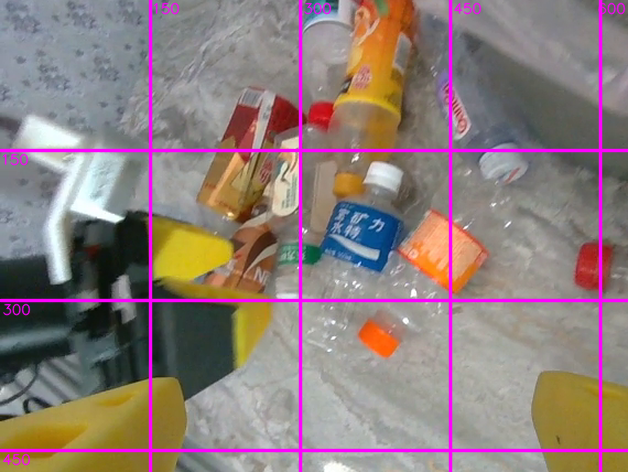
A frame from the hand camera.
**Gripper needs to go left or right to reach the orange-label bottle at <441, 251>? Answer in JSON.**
{"answer": "right"}

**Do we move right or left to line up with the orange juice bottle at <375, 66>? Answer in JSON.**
{"answer": "right"}

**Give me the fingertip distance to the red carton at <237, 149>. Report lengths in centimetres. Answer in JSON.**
{"answer_cm": 38.1}

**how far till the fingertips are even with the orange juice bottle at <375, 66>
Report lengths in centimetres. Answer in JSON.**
{"answer_cm": 33.9}

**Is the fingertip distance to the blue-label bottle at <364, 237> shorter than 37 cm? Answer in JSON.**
{"answer": true}

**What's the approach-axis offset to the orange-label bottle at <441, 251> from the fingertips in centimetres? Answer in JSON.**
{"answer_cm": 19.8}

